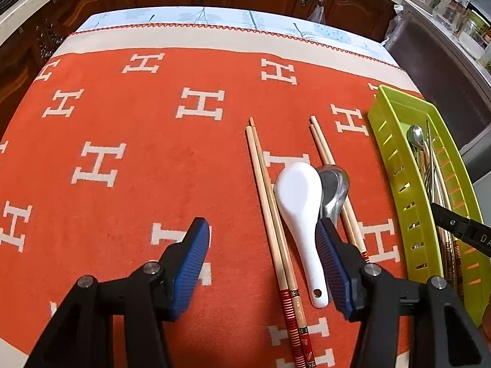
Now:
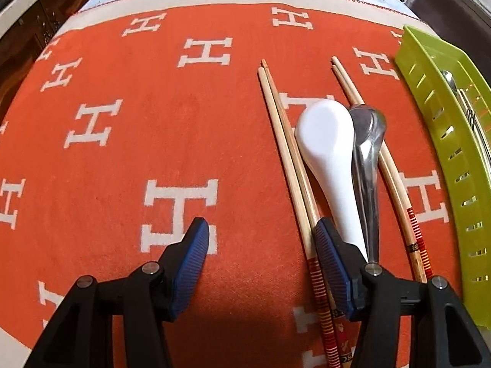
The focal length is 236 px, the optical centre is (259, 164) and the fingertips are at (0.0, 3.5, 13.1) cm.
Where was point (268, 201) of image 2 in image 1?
[250, 244]
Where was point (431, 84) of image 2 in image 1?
[395, 143]
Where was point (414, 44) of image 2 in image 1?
[385, 105]
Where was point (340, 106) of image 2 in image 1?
[312, 169]
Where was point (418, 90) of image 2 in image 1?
[384, 147]
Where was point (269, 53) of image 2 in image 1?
[257, 109]
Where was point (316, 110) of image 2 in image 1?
[292, 173]
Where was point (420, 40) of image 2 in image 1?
[391, 100]
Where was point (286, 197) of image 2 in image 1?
[265, 242]
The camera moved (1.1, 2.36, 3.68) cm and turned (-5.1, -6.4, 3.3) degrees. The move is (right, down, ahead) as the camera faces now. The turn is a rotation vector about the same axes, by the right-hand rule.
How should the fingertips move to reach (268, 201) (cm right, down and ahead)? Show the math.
In image 1: (250, 244)
Lens distortion: too large to triangulate
Estimated depth ≈ 13.9 cm
Right of the camera = (x - centre x) · depth / focal length = (268 - 259) · 13.9 / 236 = 0.5 cm
Down from the camera = (y - centre y) · depth / focal length = (201 - 164) · 13.9 / 236 = 2.2 cm
From the fingertips = (right, down, depth) - fingertips = (0.5, 2.2, 13.9) - (0.0, 3.5, 13.1) = (0.5, -1.3, 0.8) cm
Would closing now pinch that exact spot? maybe
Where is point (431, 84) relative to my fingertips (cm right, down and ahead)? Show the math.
In image 1: (395, 143)
Lens distortion: too large to triangulate
Estimated depth ≈ 16.5 cm
Right of the camera ≈ 15.8 cm
Down from the camera ≈ -7.4 cm
From the fingertips = (right, down, depth) - fingertips = (15.8, -7.4, 16.5) - (0.0, 3.5, 13.1) = (15.8, -10.9, 3.4) cm
Would closing now pinch that exact spot? no
